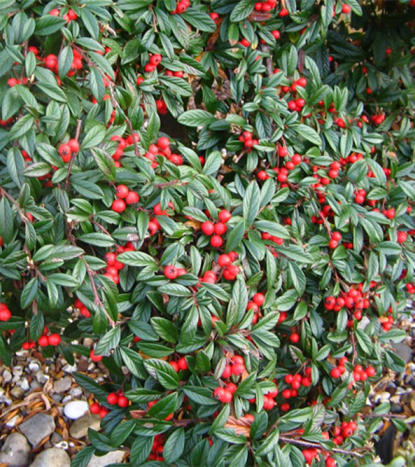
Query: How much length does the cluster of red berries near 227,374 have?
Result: 0.043 m
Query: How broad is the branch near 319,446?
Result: 0.003 m
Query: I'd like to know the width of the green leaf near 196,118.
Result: 0.017 m
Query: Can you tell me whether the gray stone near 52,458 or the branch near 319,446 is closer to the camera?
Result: the branch
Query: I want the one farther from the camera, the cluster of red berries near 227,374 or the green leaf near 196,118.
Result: the green leaf
